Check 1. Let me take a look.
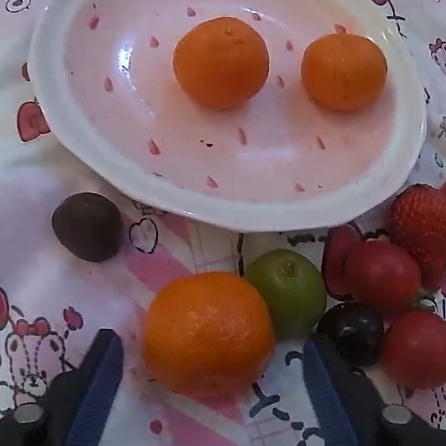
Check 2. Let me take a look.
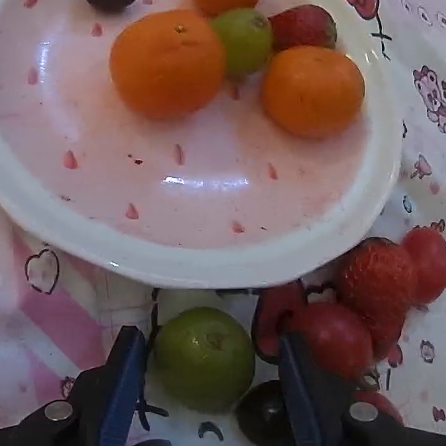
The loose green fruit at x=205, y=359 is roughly 1.3 inches across.
